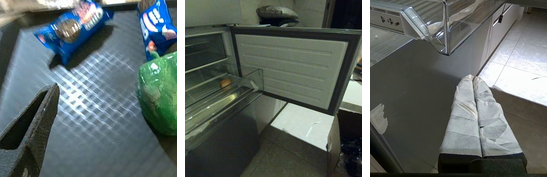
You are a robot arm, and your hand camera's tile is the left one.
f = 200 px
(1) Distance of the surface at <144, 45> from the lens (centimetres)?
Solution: 28.1 cm
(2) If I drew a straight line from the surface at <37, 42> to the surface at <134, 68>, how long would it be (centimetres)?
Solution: 16.8 cm
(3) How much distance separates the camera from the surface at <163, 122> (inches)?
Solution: 7.4 in
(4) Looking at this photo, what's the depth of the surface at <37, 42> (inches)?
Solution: 13.8 in
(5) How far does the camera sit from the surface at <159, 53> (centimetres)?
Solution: 28.3 cm
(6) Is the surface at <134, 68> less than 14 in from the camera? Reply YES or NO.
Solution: YES
